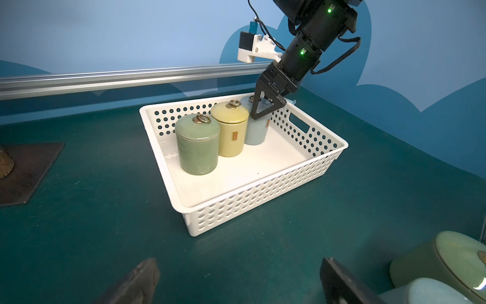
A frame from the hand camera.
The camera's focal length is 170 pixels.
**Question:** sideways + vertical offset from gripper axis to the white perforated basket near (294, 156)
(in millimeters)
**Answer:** 131 millimeters right, 79 millimeters down

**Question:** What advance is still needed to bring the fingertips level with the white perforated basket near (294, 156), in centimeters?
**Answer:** 30.8 centimeters

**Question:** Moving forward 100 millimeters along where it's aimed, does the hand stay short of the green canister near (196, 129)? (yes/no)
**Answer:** yes

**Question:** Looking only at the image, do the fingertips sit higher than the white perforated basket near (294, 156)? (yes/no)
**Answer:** no

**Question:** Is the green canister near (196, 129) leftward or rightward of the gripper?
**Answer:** left

